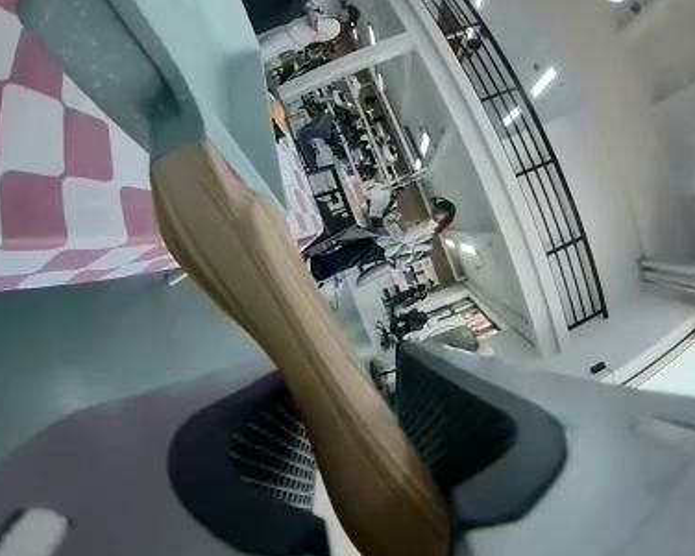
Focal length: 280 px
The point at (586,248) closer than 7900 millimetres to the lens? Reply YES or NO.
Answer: YES
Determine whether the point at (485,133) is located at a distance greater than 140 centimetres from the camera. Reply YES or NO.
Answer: YES
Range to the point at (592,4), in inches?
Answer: 94.3 inches
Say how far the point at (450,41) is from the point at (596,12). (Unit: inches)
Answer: 119.9 inches
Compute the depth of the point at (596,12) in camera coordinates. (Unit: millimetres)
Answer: 2414 millimetres
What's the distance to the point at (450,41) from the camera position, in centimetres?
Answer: 348.9 centimetres
